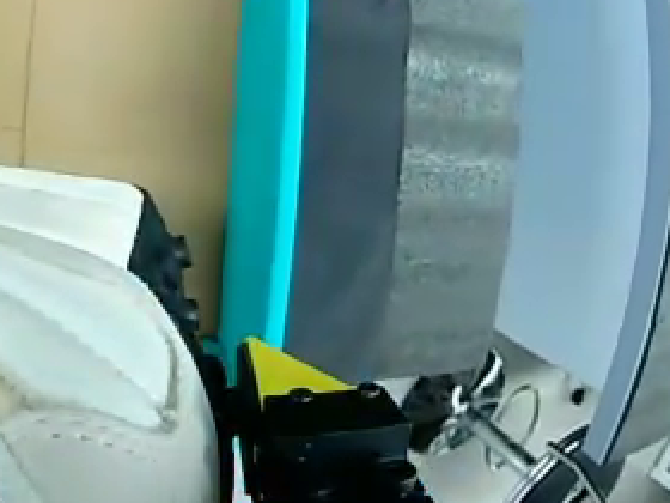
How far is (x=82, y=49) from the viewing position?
0.285 metres

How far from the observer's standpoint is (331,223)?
38.3cm

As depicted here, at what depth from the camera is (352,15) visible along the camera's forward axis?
13.79 inches

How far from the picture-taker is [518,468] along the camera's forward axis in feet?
3.764

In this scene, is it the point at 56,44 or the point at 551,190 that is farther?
the point at 551,190

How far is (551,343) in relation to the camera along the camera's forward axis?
742mm

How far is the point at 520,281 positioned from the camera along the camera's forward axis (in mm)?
801

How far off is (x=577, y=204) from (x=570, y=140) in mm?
91

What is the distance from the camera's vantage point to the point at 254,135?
268 millimetres

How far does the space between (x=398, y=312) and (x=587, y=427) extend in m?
0.800

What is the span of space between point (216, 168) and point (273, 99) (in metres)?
0.119

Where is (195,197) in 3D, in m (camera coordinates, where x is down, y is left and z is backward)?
(-0.036, 0.096, -0.335)

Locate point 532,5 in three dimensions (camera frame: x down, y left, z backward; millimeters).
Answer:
(-341, -320, -662)

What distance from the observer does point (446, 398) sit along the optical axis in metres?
1.465

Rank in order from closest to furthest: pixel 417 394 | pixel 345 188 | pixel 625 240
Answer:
pixel 345 188 → pixel 625 240 → pixel 417 394

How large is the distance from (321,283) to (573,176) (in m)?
0.476

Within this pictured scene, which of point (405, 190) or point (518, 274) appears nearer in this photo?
point (405, 190)

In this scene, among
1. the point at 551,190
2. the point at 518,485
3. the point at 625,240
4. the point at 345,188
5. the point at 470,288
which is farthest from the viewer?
the point at 518,485

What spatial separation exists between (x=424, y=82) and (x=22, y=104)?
304mm

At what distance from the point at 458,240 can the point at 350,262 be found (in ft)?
0.333

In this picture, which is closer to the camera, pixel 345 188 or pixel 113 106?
pixel 113 106

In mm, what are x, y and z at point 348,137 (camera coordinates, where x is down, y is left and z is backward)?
(-83, -11, -371)

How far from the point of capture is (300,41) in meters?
0.207
